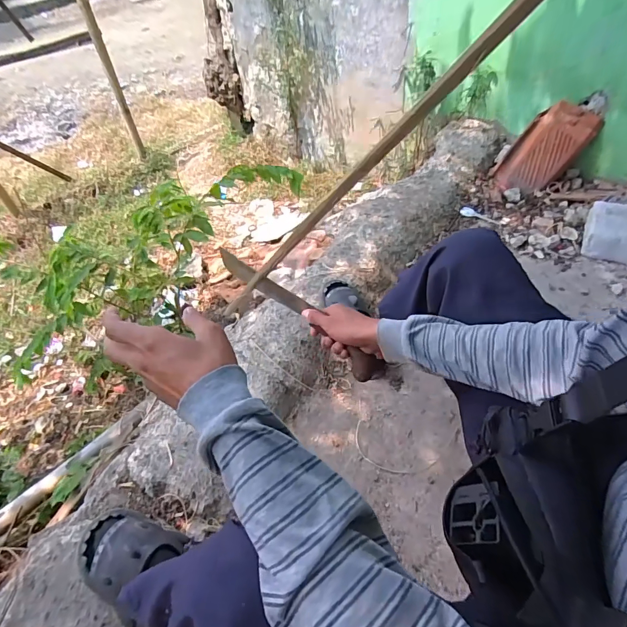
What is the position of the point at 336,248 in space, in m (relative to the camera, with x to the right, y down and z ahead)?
(0.076, -0.223, 1.310)

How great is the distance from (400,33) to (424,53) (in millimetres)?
239

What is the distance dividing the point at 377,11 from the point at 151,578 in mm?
2237

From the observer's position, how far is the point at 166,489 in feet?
2.665

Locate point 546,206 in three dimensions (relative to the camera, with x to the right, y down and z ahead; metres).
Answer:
(0.891, -0.410, 1.493)

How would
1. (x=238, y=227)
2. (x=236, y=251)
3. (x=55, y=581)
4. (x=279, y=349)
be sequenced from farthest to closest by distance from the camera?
(x=238, y=227), (x=236, y=251), (x=279, y=349), (x=55, y=581)

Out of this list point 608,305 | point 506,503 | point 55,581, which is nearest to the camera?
point 506,503

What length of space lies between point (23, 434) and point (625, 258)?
2326mm

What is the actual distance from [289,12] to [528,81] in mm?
1352

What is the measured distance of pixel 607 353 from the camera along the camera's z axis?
1.271ft

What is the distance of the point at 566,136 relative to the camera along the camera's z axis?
1.496m

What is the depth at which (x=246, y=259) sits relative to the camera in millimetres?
2074

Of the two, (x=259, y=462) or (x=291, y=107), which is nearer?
(x=259, y=462)

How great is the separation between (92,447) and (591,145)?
203.5cm

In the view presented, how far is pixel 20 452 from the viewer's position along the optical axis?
1.502 meters

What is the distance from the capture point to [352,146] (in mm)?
2300

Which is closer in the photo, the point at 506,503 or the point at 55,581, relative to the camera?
the point at 506,503

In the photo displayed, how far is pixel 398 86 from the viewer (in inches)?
74.26

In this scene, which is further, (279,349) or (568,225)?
(568,225)

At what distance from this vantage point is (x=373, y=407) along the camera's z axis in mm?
993

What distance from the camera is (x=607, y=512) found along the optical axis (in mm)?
409

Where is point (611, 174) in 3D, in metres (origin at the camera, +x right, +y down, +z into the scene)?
(1.151, -0.540, 1.518)

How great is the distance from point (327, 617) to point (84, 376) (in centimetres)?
168.8
